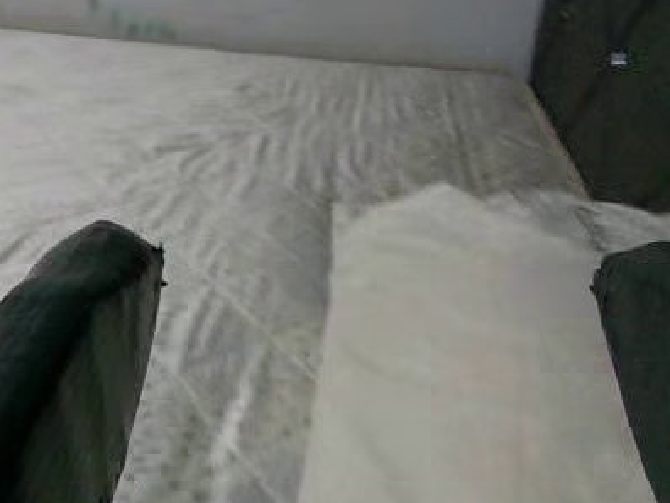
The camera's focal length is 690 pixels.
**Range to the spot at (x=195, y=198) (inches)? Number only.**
31.3

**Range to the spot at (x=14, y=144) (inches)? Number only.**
34.5

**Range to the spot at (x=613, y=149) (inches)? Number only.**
31.3

